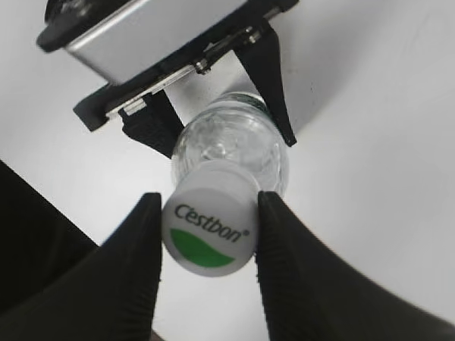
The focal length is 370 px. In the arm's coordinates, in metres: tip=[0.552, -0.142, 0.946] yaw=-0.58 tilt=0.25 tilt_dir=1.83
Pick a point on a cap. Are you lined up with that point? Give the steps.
Cap: pixel (209, 229)
Spot straight below the gripper: (211, 222)
Offset right in the image ≈ 0.002 m
Offset up in the image ≈ 0.006 m
Image right, in the arm's axes = (cos(yaw), sin(yaw)) = (cos(-0.58), sin(-0.58)) = (0.836, -0.548)
Image up, in the arm's axes = (-sin(yaw), cos(yaw)) = (0.548, 0.836)
Move = offset right × image right + offset up × image up = 0.002 × (0.836, -0.548) + 0.006 × (0.548, 0.836) = (0.005, 0.004) m
Target = tip + move = (0.552, -0.142) + (0.005, 0.004) = (0.557, -0.138) m
Distance to move = √(0.005² + 0.004²) = 0.006 m
Lined up (within 0.02 m)? 0.006 < 0.02, so yes
